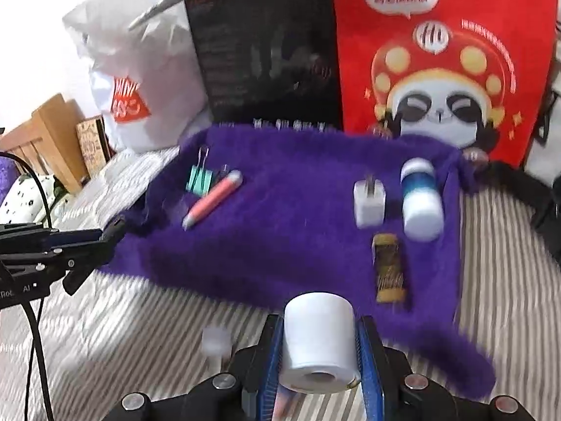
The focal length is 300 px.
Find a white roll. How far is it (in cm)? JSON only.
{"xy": [320, 353], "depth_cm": 9.0}
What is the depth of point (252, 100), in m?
0.379
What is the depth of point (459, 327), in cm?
20.9
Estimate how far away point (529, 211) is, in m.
0.279
